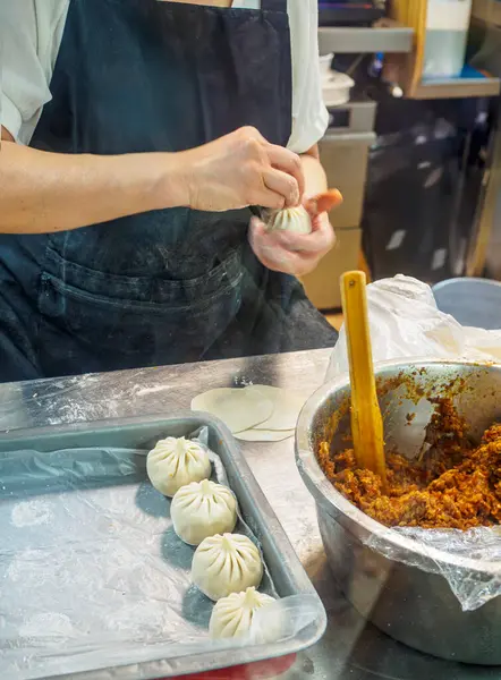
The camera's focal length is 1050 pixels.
Hey, how wide's the raw dumpling at (226,566)? Answer: 5.8 cm
What length does the round dough wrapper at (235,407) have? Answer: 8.5 cm
what is distance of the yellow plastic spatula to the camera Answer: 89.9 cm
Can u tell how long the apron pocket is Answer: 23.9 cm
Which object, the round dough wrapper at (235,407) or the raw dumpling at (226,566), has more distance to the camera? Answer: the round dough wrapper
